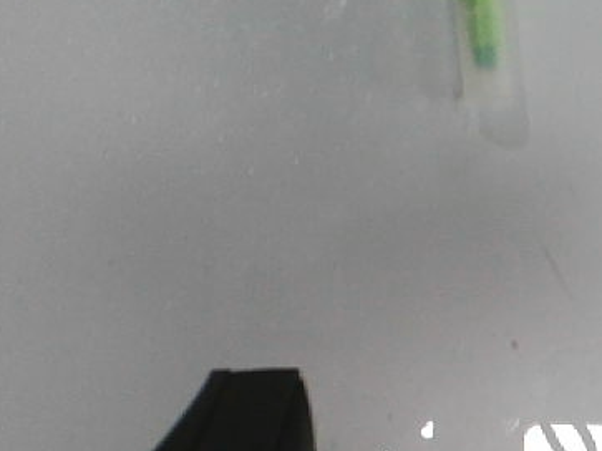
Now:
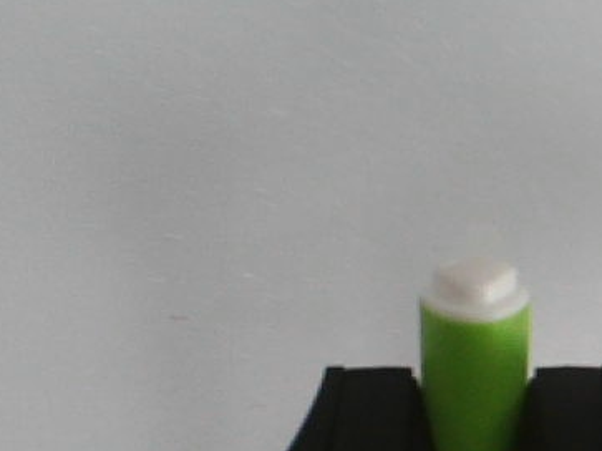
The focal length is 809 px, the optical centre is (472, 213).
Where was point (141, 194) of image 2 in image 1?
out of view
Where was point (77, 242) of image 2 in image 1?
out of view
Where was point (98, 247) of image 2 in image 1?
out of view
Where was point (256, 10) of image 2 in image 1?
out of view
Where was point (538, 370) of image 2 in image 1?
on the gripper
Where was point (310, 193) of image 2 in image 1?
out of view
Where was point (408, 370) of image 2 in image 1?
on the gripper
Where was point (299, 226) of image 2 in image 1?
out of view
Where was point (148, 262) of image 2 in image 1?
out of view
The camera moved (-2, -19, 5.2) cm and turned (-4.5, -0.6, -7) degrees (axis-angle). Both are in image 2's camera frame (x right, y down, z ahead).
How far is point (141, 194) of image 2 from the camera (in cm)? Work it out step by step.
In image 1: out of view, so can't triangulate
Estimated depth ~ 19.8 cm
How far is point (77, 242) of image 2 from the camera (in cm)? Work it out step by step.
In image 1: out of view, so can't triangulate
Estimated depth ~ 19.8 cm
